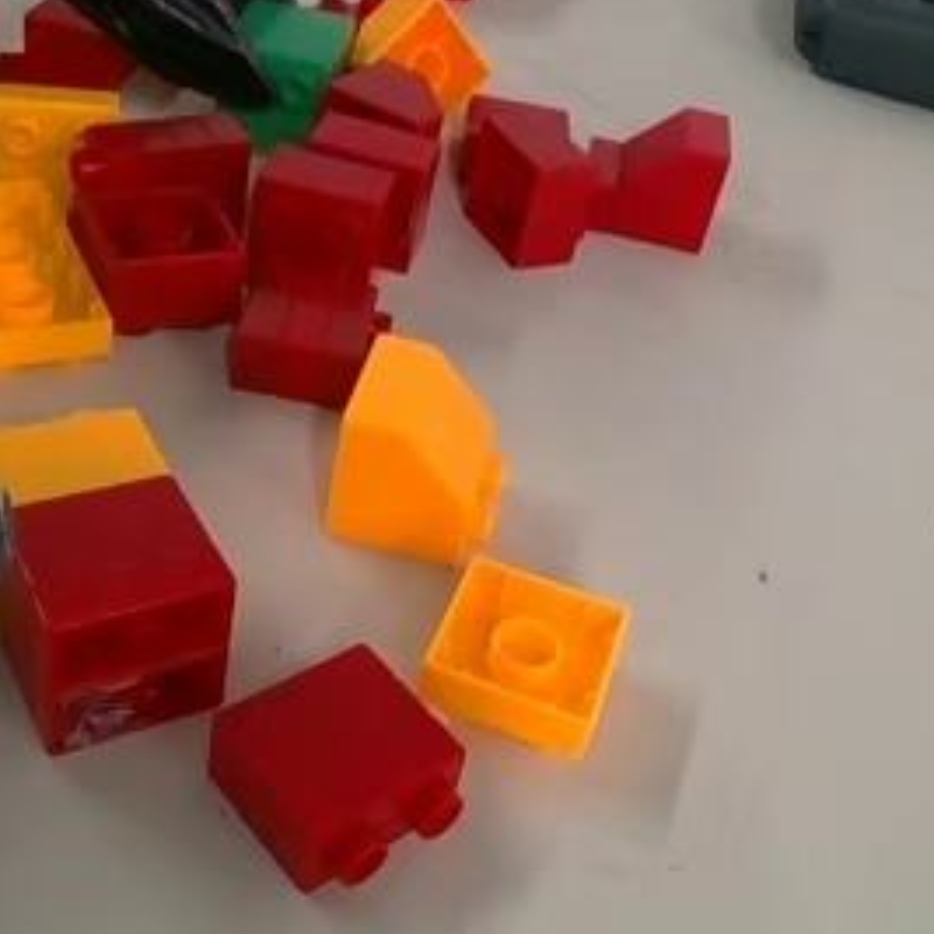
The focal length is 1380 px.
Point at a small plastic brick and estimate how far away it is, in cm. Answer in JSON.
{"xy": [330, 764], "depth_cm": 21.4}
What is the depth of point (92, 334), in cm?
30.0
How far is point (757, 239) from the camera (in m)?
0.405
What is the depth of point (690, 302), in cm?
37.2
